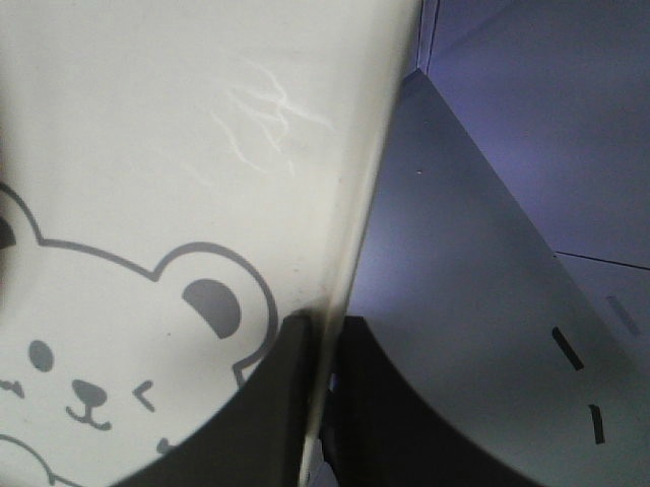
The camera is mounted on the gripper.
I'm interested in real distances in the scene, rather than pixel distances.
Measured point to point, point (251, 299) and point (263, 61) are two inches apart.
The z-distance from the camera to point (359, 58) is four inches.
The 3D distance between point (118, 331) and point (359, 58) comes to four inches.
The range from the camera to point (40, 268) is six inches.
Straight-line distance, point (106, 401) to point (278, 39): five inches.
